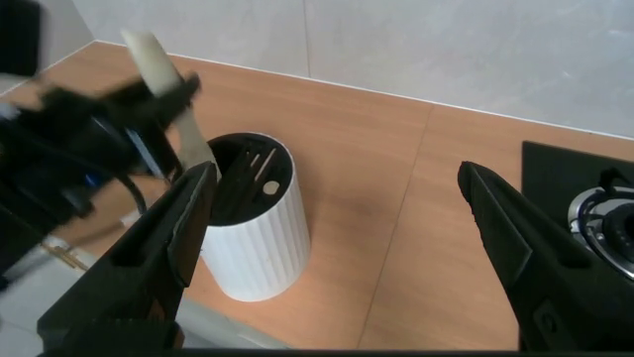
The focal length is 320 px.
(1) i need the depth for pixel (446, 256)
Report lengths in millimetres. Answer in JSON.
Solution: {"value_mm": 530}
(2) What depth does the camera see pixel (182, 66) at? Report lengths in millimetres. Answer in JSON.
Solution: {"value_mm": 943}
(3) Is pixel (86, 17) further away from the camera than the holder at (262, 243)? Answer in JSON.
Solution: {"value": true}
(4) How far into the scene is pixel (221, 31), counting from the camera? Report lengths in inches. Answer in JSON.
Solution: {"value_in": 33.5}
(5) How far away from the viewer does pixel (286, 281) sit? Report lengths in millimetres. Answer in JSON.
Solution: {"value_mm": 485}
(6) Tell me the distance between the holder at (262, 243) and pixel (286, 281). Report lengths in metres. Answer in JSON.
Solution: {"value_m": 0.129}
